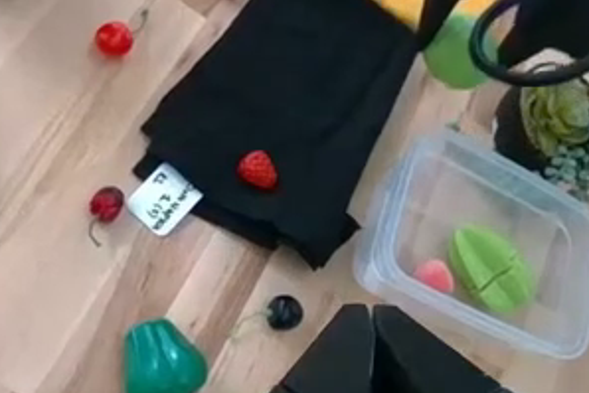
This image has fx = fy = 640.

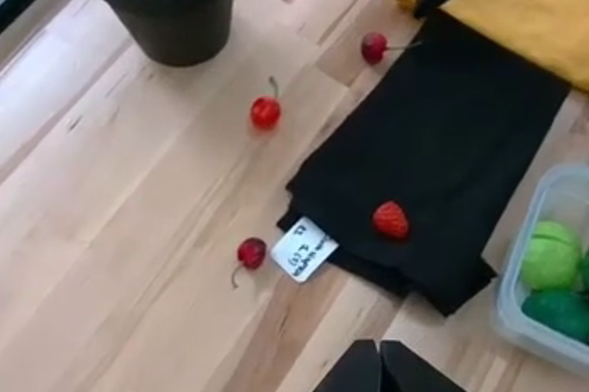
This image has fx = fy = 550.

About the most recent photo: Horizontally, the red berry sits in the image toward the right.
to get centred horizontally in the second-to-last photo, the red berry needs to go right.
